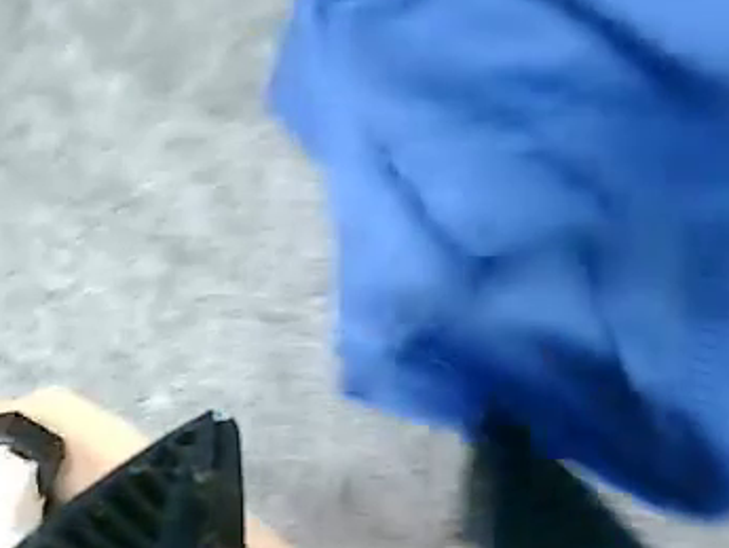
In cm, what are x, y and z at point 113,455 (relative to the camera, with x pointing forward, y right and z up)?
(21.8, -5.8, -4.2)

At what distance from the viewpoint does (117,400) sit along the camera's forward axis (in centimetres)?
20.4

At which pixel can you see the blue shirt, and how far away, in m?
(645, 153), 0.138 m

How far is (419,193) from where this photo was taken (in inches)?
5.49

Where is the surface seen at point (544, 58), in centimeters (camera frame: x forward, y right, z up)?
(13.2, 2.4, 2.9)

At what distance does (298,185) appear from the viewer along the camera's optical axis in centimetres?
15.8

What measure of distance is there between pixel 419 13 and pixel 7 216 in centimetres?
8.7

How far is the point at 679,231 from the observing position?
0.466ft

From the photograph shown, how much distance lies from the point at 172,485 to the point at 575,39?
0.257 ft

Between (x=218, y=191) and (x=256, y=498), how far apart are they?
0.288 feet

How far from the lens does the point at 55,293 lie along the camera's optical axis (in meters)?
0.18

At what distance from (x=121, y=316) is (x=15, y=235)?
0.082 feet

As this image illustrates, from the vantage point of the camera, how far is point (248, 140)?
0.15 metres

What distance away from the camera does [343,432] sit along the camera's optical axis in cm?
19.8

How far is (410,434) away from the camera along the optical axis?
0.641ft

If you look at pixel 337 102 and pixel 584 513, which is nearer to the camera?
pixel 584 513

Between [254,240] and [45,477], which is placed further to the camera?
[45,477]

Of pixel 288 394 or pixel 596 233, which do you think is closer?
pixel 596 233
